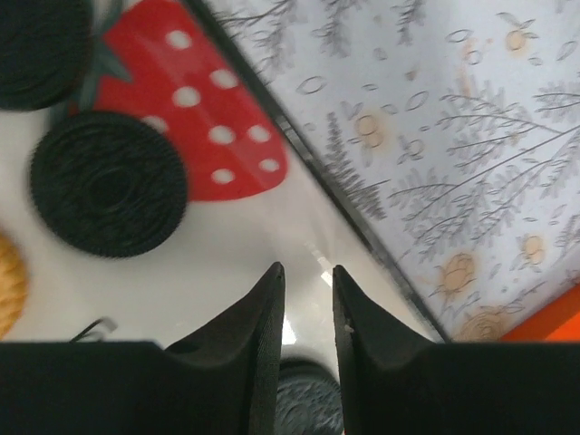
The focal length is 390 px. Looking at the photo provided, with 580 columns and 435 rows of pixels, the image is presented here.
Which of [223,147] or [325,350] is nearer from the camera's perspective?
[223,147]

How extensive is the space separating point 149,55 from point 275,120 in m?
0.046

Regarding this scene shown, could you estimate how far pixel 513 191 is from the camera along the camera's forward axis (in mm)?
175

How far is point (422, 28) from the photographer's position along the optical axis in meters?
0.150

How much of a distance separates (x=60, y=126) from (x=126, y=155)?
0.068 ft

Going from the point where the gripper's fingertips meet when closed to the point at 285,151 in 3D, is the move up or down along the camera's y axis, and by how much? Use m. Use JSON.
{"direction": "up", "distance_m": 0.045}

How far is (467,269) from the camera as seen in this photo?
0.581 ft

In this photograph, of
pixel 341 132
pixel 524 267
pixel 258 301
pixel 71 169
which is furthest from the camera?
pixel 524 267

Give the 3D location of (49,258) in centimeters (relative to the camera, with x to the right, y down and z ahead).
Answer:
(-8.1, 1.4, 13.6)

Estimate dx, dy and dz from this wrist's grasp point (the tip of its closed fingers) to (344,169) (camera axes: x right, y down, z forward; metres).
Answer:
(0.014, -0.040, 0.005)

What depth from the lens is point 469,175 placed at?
168mm

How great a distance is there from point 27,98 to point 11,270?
57mm

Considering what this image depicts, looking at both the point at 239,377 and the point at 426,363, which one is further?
the point at 239,377

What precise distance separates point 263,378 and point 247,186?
0.074m

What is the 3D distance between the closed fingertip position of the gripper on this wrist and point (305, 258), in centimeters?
0.9

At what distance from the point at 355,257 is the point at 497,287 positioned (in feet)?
0.260

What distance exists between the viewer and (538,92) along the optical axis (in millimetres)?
168

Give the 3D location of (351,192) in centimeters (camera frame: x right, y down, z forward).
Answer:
(2.5, -1.0, 15.6)

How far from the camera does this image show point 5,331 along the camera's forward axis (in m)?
0.138

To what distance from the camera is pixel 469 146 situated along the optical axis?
165mm

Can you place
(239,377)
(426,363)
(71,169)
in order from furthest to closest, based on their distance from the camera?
(71,169)
(239,377)
(426,363)

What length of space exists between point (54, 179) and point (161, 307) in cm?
5.7

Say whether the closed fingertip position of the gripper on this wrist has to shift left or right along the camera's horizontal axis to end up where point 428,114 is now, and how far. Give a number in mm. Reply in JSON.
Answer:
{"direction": "right", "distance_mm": 49}

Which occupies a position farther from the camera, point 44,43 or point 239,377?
point 44,43

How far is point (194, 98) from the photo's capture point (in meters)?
0.136

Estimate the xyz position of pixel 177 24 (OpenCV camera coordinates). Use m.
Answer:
(-0.037, -0.064, 0.131)

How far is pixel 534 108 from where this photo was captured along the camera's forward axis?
16.9 centimetres
